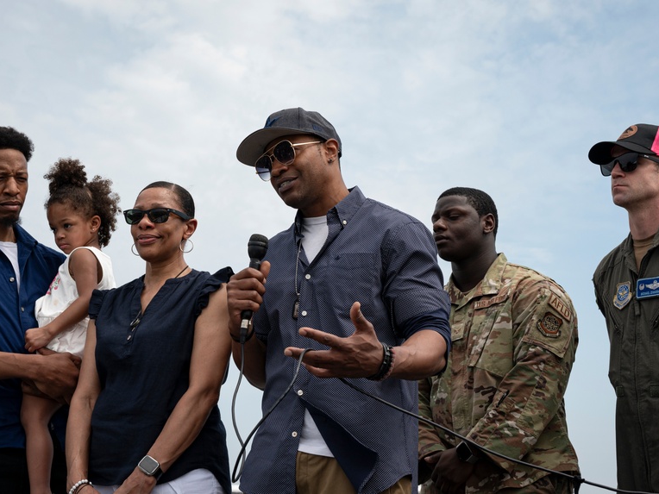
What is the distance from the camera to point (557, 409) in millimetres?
4554

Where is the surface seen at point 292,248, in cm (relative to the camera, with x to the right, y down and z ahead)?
(-18, 1, 381)

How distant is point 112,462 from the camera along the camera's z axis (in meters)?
3.99

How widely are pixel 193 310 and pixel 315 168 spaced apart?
1032mm

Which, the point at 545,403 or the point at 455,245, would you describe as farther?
the point at 455,245

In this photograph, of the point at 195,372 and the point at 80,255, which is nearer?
the point at 195,372

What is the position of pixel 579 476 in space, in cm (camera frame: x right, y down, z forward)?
(142, 130, 447)

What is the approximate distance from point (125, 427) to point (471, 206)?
2804 millimetres

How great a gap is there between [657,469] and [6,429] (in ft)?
11.9

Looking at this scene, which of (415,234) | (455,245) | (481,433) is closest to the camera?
(415,234)

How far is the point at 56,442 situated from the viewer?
4475mm

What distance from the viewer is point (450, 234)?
17.9ft

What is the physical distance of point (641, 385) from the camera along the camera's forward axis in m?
4.51

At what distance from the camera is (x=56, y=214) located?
5481 millimetres

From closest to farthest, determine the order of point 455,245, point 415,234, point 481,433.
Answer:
point 415,234, point 481,433, point 455,245

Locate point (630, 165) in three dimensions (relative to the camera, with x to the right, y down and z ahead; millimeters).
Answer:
(1872, -510, 4892)

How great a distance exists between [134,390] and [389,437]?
1.46 metres

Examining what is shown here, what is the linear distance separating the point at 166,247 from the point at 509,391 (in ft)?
6.95

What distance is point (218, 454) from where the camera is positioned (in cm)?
407

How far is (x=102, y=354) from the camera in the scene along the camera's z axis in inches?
166

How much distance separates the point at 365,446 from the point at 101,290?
6.86 ft

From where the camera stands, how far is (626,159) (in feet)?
16.1

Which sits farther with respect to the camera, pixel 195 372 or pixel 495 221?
pixel 495 221
